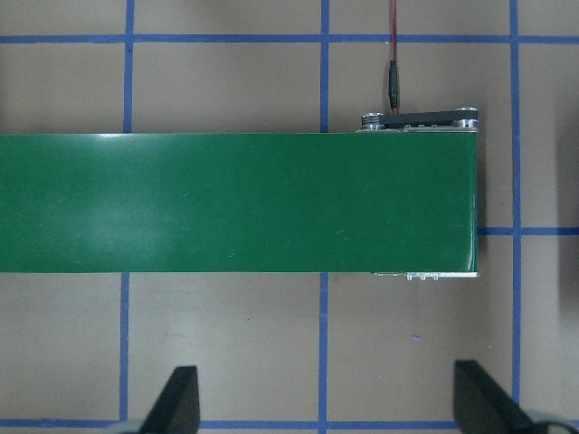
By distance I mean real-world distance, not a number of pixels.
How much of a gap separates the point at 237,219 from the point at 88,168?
16.8 cm

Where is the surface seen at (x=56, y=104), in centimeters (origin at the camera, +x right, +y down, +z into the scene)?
(-29.1, -13.8, 51.2)

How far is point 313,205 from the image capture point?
0.446 m

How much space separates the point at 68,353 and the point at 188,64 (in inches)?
15.10

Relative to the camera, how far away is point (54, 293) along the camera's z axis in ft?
1.673

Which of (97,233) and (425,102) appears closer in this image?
(97,233)

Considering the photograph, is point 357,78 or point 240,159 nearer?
point 240,159

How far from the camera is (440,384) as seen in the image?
0.512 meters

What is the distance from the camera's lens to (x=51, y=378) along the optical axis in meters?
0.509

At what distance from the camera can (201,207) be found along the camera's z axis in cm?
44.5

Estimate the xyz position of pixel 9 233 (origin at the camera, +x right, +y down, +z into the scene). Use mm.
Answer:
(-301, 18, 443)

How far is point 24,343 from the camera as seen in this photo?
0.509 metres

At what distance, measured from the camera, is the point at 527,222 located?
20.27 inches

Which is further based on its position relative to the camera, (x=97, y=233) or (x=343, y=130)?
(x=343, y=130)

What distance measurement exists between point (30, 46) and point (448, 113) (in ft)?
1.653

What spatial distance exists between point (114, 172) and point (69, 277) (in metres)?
0.161

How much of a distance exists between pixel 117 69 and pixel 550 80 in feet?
1.756

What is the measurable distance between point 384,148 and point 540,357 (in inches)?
12.97

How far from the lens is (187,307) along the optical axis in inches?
20.11

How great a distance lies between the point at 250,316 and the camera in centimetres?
51.1

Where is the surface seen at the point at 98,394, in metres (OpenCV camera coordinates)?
(-0.238, 0.218, 0.509)
